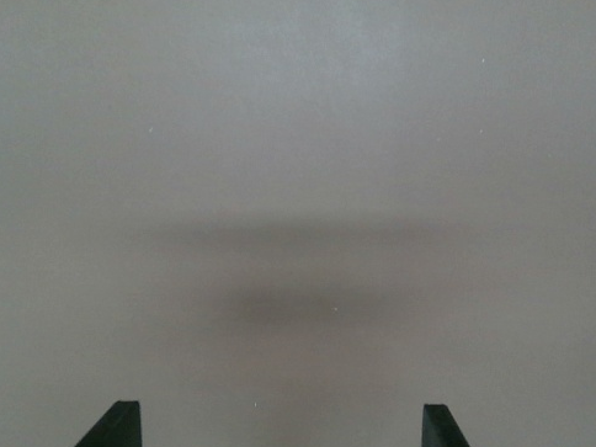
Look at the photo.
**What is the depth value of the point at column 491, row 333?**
~22.8 in.

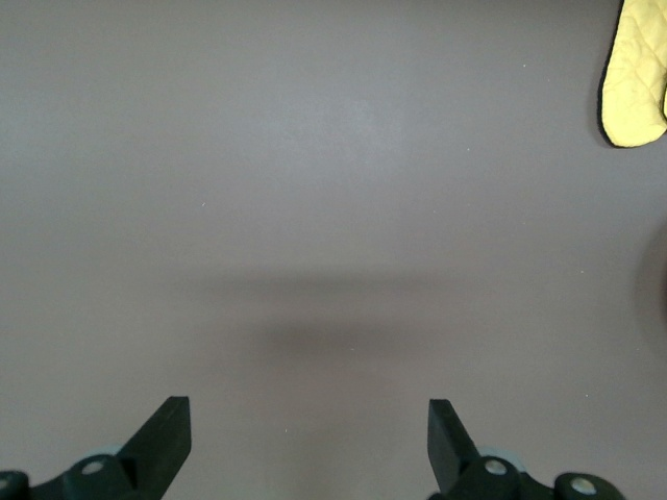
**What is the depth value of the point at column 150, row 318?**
~23.2 in.

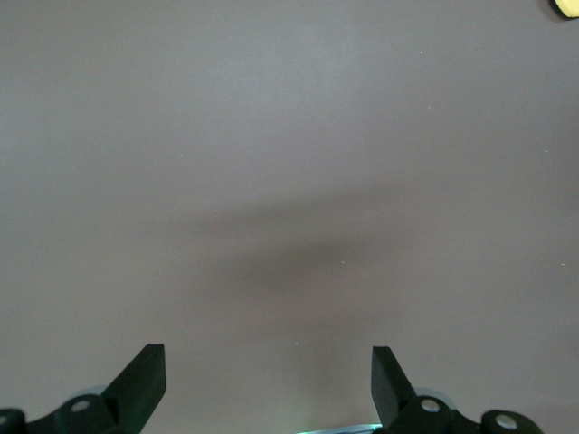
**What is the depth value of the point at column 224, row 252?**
~21.9 in.

